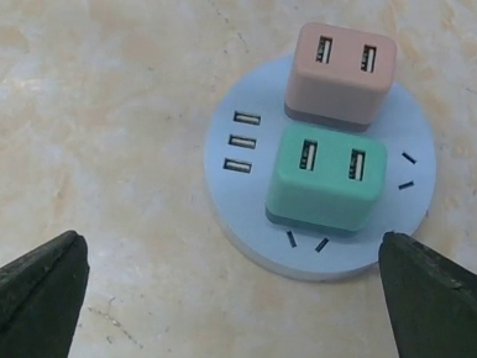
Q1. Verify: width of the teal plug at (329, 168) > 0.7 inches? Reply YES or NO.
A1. YES.

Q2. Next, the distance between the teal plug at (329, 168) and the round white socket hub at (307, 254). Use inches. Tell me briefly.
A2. About 2.2 inches.

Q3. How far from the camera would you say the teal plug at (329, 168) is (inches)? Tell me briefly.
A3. 7.6 inches from the camera.

